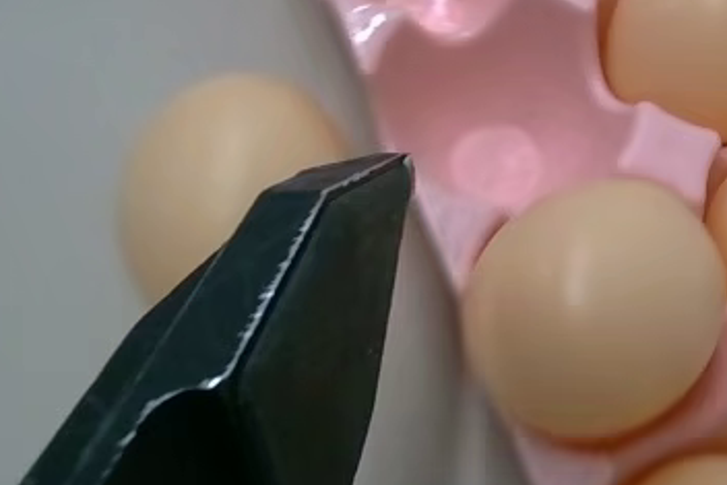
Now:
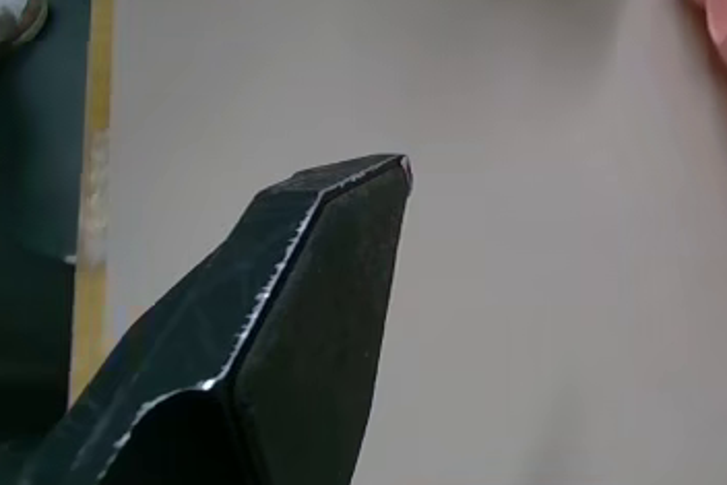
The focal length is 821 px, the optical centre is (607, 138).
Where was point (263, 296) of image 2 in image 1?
on the gripper
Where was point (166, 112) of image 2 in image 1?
out of view
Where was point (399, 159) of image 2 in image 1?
on the gripper
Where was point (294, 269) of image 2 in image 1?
on the gripper
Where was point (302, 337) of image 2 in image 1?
on the gripper
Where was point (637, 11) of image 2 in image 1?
out of view
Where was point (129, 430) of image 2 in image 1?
on the gripper
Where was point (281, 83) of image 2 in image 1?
out of view
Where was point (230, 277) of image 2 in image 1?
on the gripper
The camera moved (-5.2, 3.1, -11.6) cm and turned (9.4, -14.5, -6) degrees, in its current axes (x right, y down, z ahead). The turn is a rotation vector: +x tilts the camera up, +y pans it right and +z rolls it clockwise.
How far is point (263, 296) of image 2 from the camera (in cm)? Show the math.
In image 1: it moves with the camera, so can't triangulate
Depth ≈ 6.3 cm
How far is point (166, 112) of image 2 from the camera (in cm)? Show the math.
In image 1: out of view, so can't triangulate
Depth ≈ 26.7 cm
